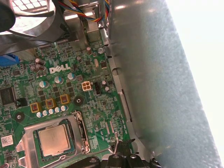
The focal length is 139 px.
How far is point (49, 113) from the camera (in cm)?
16.4
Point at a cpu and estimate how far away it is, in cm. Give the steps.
Pixel: (53, 140)
Endpoints: (40, 144), (68, 137)
Span in pixels = √((68 - 40)² + (144 - 137)²) = 29 px
Physical span ≈ 3.3 cm
Distance from the camera = focal length · physical span / span in pixels = 139 · 3.3 / 29 = 15.8 cm
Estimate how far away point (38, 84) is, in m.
0.174
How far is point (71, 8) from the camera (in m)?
0.132
